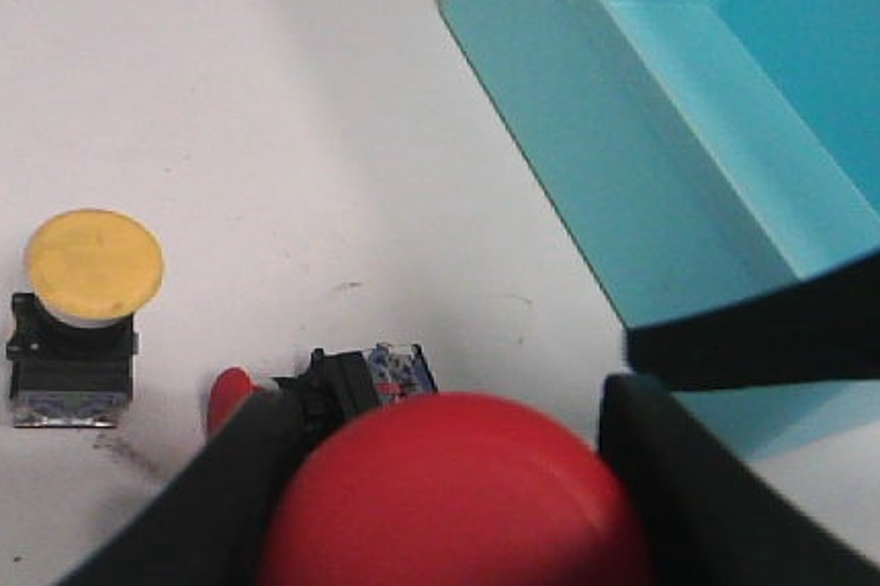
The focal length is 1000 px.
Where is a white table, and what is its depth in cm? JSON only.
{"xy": [127, 80], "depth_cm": 42.6}
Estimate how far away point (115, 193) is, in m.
0.388
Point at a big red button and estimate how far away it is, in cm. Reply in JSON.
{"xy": [457, 574], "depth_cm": 9.1}
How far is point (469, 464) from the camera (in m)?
0.097
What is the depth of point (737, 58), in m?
0.618
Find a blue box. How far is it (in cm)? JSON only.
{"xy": [739, 121], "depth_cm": 57.9}
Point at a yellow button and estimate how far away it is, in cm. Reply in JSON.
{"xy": [91, 267], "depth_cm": 27.9}
